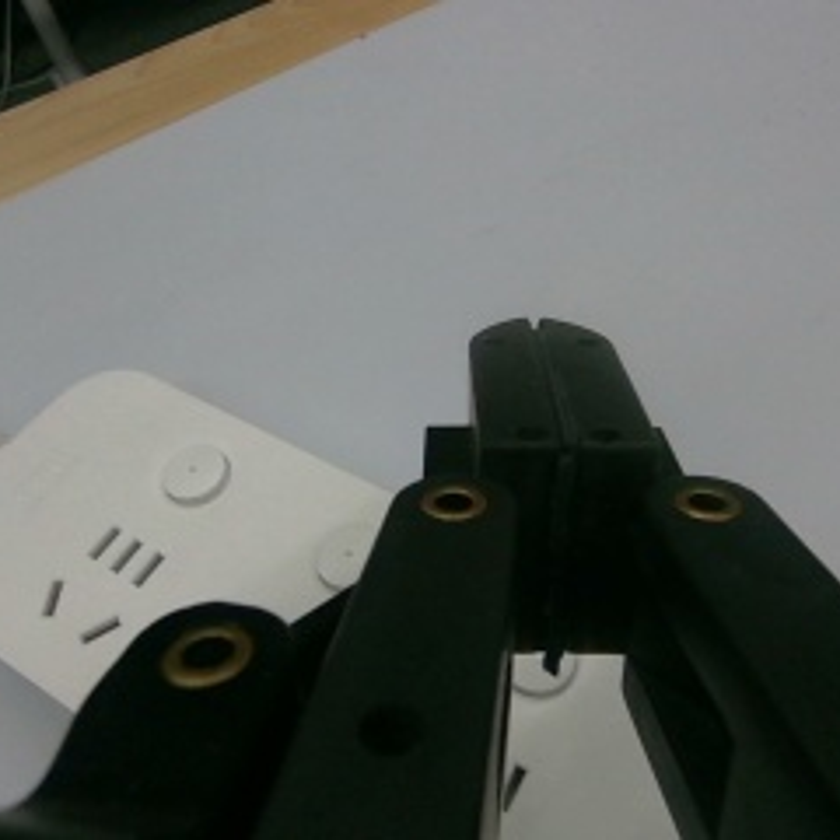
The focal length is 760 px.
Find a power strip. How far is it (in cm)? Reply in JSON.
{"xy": [141, 512], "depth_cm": 16.4}
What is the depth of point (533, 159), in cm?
27.7
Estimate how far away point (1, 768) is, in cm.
16.6
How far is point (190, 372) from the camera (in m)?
0.228
